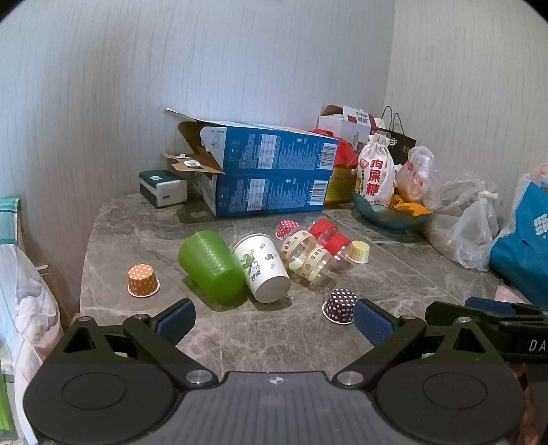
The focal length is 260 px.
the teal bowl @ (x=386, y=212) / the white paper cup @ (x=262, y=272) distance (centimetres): 39.8
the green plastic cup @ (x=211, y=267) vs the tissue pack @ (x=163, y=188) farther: tissue pack
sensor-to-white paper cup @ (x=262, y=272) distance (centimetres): 31.5
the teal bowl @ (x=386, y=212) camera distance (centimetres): 56.9
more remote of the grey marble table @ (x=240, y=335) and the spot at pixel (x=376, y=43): spot at pixel (x=376, y=43)
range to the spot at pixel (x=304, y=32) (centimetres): 63.9
